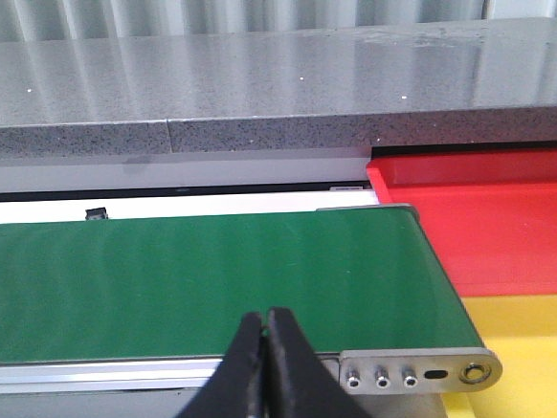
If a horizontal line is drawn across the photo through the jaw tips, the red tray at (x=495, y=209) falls above it.
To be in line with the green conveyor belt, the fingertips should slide 8 cm to the left.
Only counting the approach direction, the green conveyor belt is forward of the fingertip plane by 17 cm.
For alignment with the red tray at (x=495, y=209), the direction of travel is right.
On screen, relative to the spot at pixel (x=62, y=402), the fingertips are higher.
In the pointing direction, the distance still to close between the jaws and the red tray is 36 cm.
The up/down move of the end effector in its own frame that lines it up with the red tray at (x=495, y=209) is 9 cm down.
